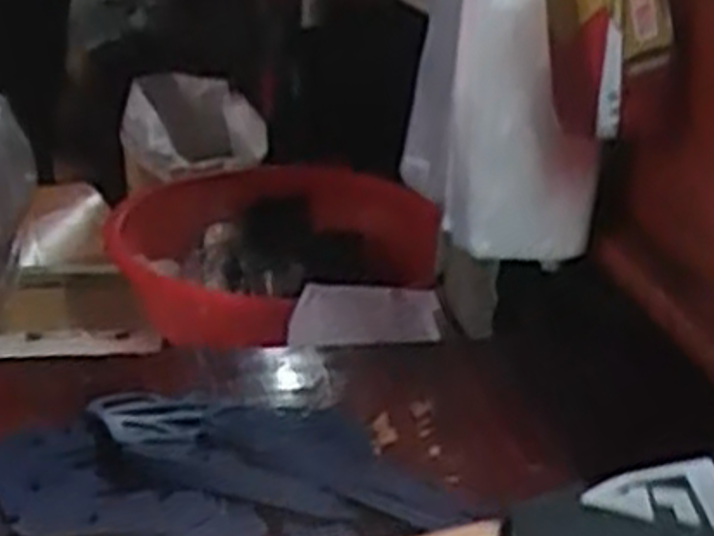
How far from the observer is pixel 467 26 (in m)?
0.838

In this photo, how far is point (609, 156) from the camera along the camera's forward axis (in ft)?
2.556

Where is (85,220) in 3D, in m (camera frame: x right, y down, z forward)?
(-0.486, -0.085, 2.217)

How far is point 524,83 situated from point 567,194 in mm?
80

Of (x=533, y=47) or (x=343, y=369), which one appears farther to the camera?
(x=343, y=369)

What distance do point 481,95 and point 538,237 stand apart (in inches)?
4.05

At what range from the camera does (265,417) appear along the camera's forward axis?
841 mm

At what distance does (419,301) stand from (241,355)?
0.348 m

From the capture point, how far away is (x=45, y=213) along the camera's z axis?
2309 mm

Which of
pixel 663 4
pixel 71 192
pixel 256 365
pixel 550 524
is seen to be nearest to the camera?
pixel 550 524

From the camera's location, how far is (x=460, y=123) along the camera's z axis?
868 mm

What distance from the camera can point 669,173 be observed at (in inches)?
30.31

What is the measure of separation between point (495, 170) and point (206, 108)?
217.8cm

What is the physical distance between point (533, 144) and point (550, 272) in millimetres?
123

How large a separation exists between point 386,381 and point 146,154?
71.73 inches

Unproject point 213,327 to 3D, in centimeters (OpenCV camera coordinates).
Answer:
(-14.9, 6.2, 128.9)

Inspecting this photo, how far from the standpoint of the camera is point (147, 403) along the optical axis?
835mm

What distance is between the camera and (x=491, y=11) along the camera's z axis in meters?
0.816

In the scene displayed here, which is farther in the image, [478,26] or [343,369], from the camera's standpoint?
[343,369]

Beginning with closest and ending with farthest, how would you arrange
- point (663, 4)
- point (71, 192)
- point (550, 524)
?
point (550, 524) → point (663, 4) → point (71, 192)

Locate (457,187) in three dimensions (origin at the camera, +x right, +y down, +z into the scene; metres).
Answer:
(0.069, -0.056, 0.873)

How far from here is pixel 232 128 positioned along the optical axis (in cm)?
276.5

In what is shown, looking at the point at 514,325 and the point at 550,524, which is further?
the point at 514,325
